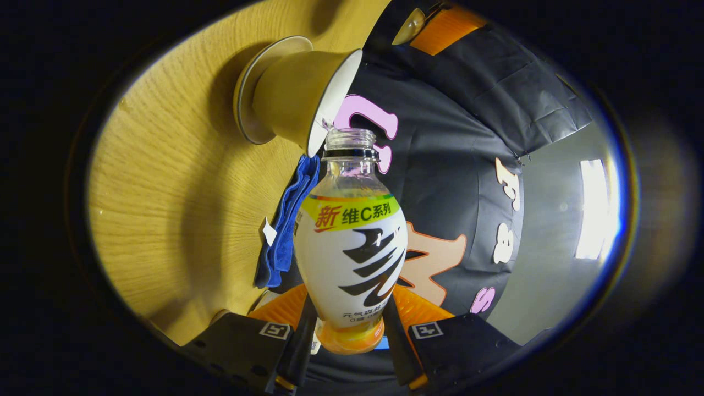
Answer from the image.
From where the picture was taken, the point at (416, 302) is about 9cm away.
From the lens, the point at (458, 319) is about 6cm away.
The image puts the point at (439, 272) at a depth of 63cm.
In the comparison between the point at (433, 285) and the point at (323, 205), the closer to the camera is the point at (323, 205).
The camera sees the point at (368, 294) at a depth of 8cm.
A straight line from the point at (368, 294) to the point at (433, 285) would be 72cm long.
Relative to the camera, the point at (350, 141) sits at a depth of 9cm.
